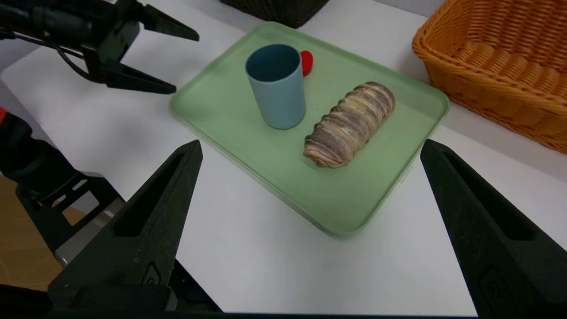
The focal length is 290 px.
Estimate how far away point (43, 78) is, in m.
0.593
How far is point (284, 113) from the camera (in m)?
0.396
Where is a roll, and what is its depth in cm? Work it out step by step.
Position in the image: (350, 124)
Edge pixels: (331, 108), (368, 142)
Apparent span = sqrt((368 - 331)**2 + (142 - 108)**2) = 50 px
Physical span ~ 6.7 cm
Depth = focal length * physical span / apparent span = 290 * 6.7 / 50 = 38.9 cm
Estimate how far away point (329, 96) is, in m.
0.452
